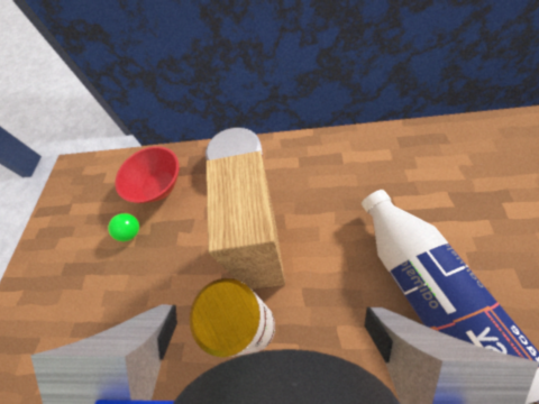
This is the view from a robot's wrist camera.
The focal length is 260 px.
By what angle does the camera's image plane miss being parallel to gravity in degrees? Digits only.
61
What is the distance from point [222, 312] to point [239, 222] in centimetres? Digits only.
6.5
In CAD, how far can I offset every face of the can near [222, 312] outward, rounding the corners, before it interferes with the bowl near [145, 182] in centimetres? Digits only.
17.7
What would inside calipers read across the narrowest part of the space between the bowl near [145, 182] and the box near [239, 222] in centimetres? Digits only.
10.7
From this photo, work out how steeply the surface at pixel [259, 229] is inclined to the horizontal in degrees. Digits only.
0
